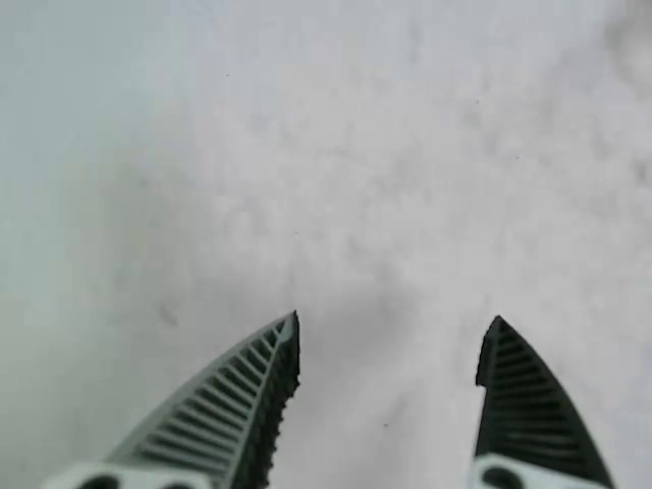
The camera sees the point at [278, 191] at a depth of 18.1 cm.
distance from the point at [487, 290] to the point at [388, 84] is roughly 8.6 cm
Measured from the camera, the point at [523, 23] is 16.9 cm away.
